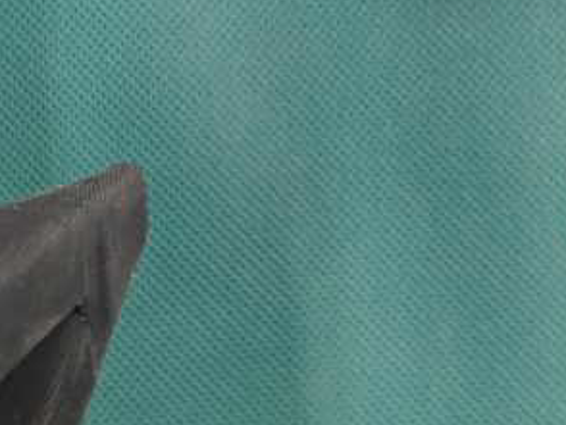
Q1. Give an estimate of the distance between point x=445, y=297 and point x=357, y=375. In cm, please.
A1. 2.1 cm

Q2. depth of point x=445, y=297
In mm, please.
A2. 215 mm

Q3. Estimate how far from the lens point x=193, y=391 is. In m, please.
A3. 0.217 m

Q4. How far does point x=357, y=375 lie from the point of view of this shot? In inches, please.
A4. 8.5 in

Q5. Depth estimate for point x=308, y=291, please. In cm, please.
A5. 21.6 cm

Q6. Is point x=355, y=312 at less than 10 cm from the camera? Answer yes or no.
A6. no

